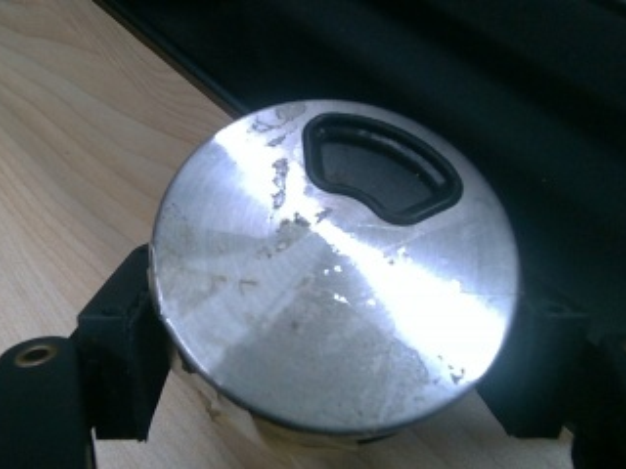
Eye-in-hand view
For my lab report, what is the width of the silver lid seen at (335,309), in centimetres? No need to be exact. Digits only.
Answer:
6
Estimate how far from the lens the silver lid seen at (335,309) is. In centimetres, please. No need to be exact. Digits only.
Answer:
7
